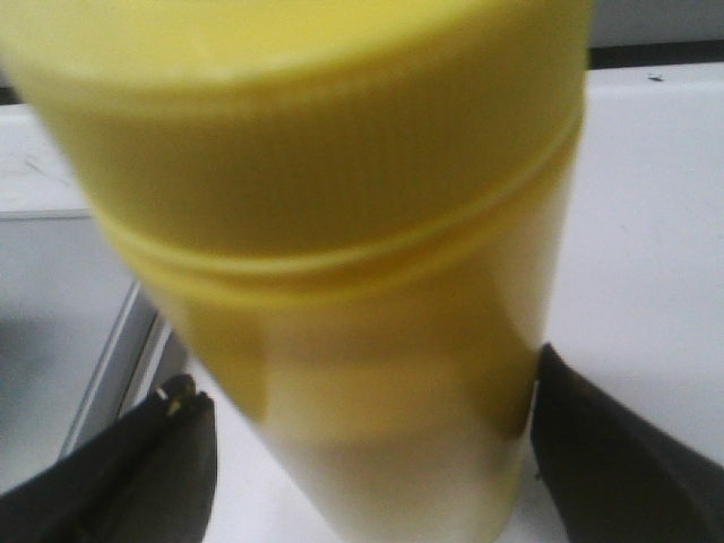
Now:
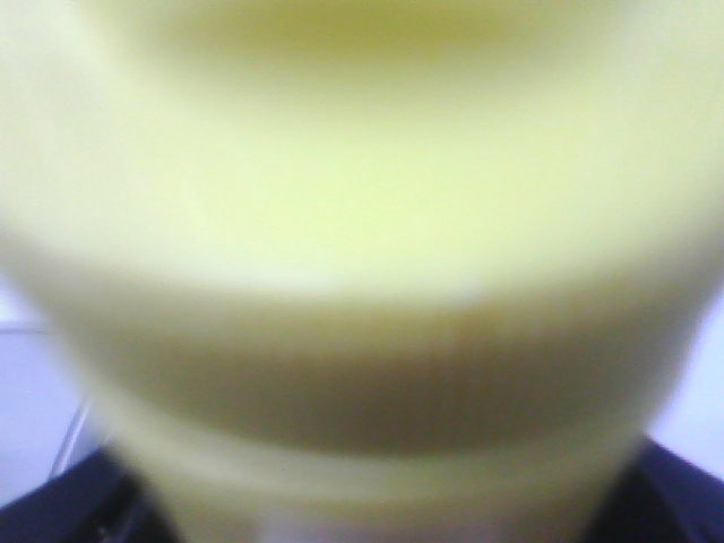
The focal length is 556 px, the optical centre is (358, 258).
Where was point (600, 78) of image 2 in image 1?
out of view
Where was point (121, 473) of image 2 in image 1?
on the gripper
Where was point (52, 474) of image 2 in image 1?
[116, 326]
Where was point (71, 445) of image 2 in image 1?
[131, 303]
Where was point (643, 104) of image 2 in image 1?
out of view
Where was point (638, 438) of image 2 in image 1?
on the gripper
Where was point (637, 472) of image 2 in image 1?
on the gripper
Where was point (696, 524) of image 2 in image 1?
on the gripper
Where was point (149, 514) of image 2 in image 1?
on the gripper
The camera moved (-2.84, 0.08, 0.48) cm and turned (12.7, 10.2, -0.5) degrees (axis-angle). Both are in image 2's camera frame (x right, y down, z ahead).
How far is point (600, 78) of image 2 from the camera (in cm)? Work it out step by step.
Match in image 1: out of view, so can't triangulate
Depth by eye ≈ 24.9 cm
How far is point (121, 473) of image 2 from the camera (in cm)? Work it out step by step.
Match in image 1: it moves with the camera, so can't triangulate
Depth by eye ≈ 8.0 cm
